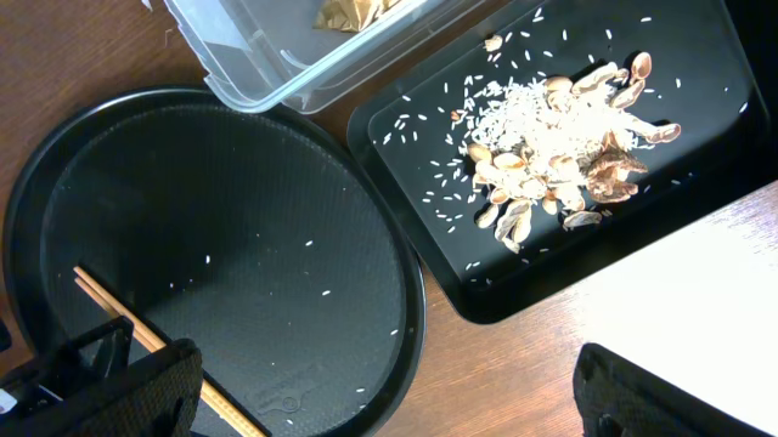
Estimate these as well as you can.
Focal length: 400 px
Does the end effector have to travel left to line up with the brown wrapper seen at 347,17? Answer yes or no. yes
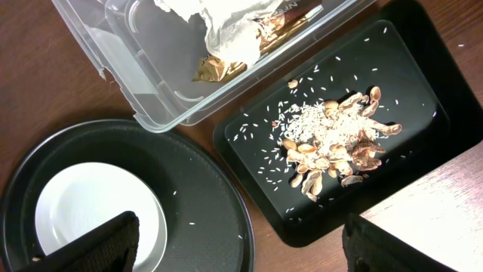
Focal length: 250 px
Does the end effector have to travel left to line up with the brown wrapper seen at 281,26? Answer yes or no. no
